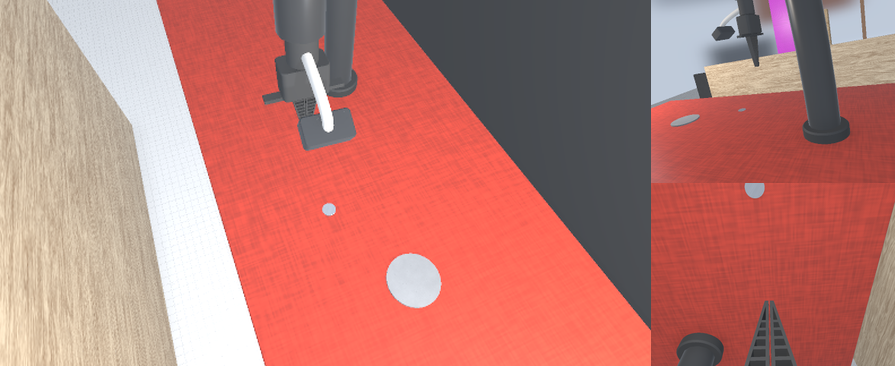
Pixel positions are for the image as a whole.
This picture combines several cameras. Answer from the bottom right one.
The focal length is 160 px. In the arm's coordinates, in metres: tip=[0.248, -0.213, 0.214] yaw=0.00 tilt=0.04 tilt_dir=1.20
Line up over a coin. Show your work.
Coin: at (754, 187)
Going straight down, the gripper lands at: (766, 249)
Offset right in the image ≈ -0.014 m
Offset up in the image ≈ 0.084 m
Image right, in the arm's axes = (cos(yaw), sin(yaw)) = (cos(0.00), sin(0.00)) = (1.000, 0.000)
Image up, in the arm's axes = (-sin(yaw), cos(yaw)) = (0.000, 1.000)
Move = offset right * image right + offset up * image up = -0.014 * (1.000, 0.000) + 0.084 * (0.000, 1.000) = (-0.014, 0.084) m
Goal = tip + move = (0.248, -0.213) + (-0.014, 0.084) = (0.234, -0.129) m
Length of the move = sqrt((-0.014)^2 + 0.084^2) = 0.085 m
Lined up to begin with (within 0.02 m)? 0.085 >= 0.02, so no
